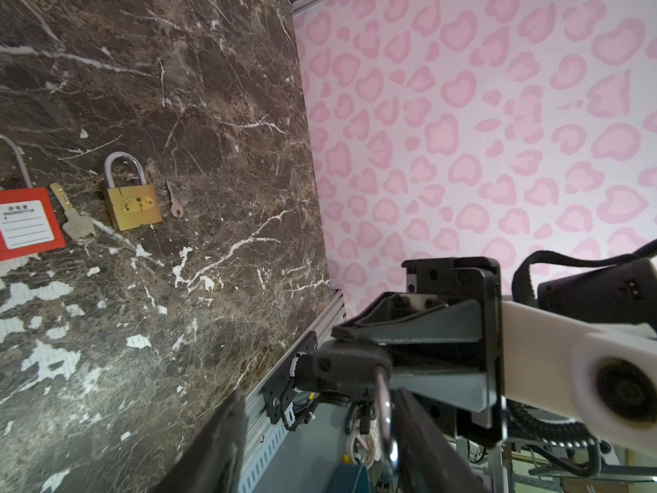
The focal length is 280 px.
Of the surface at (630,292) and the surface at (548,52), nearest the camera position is the surface at (630,292).
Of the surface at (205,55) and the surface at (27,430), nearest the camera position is the surface at (27,430).
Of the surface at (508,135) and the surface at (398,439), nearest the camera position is the surface at (398,439).
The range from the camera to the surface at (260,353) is forty-seven centimetres.
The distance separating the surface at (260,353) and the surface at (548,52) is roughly seventy-eight centimetres.
